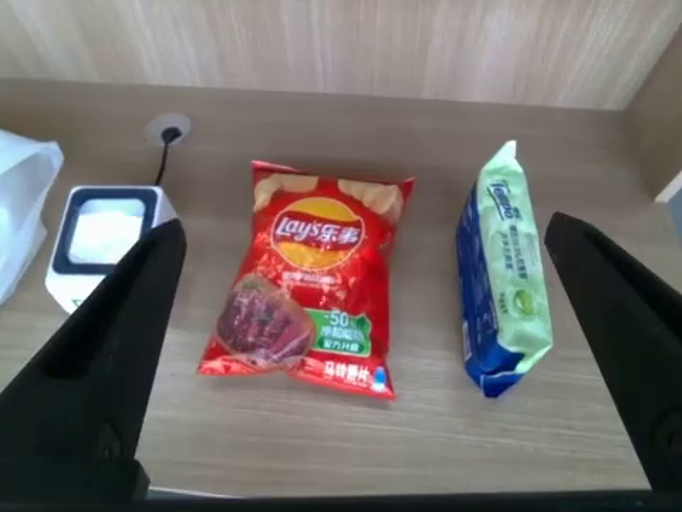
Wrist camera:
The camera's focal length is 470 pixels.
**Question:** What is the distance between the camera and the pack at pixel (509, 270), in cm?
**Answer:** 36.0

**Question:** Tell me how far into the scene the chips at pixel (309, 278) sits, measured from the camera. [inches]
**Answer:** 15.8

